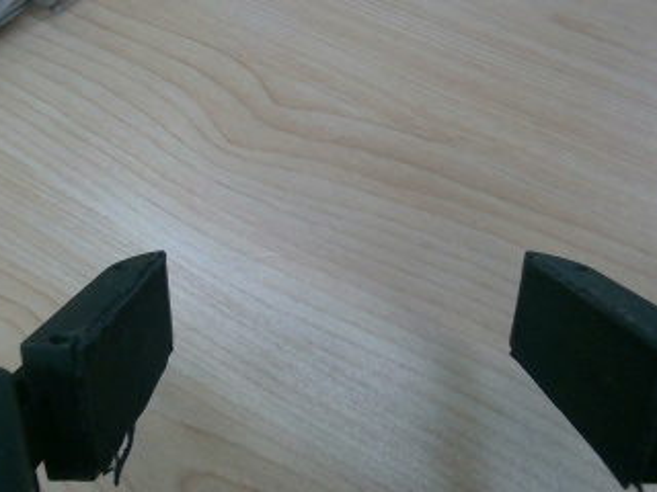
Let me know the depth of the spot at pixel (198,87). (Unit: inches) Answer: ~6.8 in
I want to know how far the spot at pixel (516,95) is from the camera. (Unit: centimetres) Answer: ~17.4 cm
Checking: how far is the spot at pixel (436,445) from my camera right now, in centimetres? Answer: ~11.4 cm
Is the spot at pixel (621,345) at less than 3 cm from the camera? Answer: no
